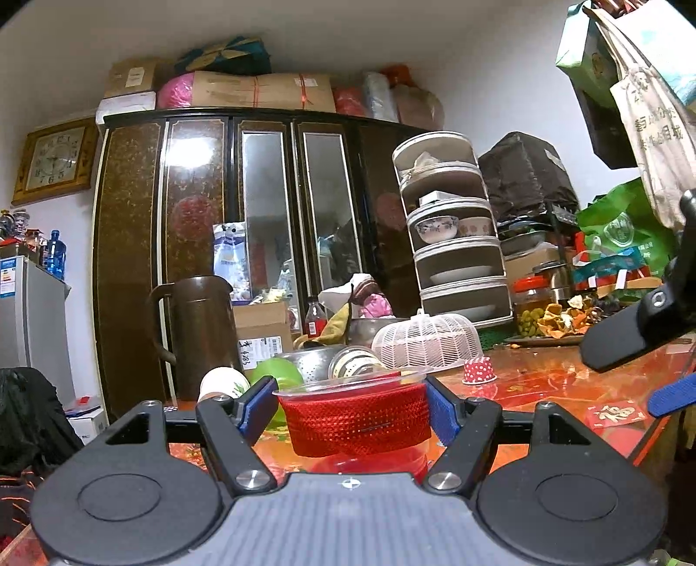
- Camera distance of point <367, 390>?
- approximately 5.0 inches
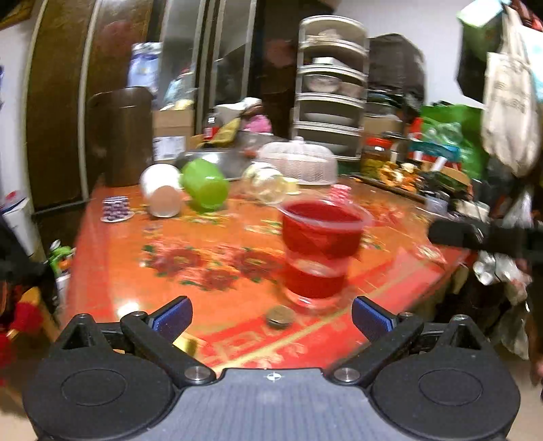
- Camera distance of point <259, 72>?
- approximately 46.9 inches
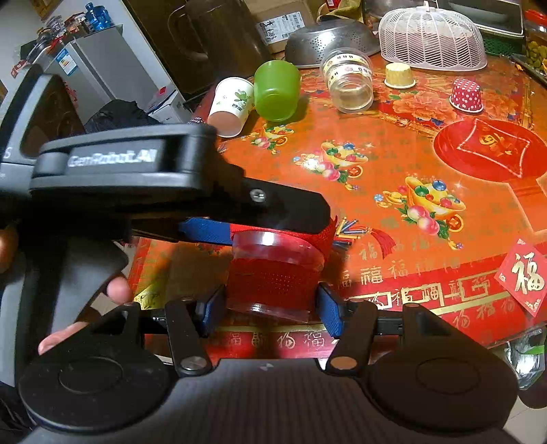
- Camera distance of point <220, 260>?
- approximately 8.8 inches
